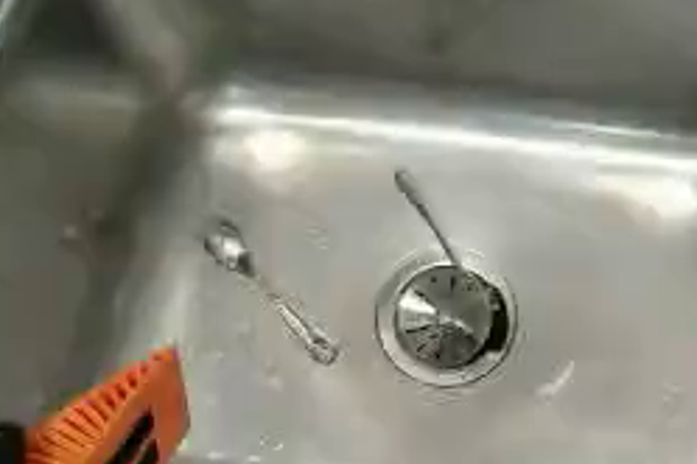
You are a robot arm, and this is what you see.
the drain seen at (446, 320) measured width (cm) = 11
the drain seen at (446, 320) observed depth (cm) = 55
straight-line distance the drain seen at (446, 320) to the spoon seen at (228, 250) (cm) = 19
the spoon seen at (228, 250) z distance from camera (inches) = 22
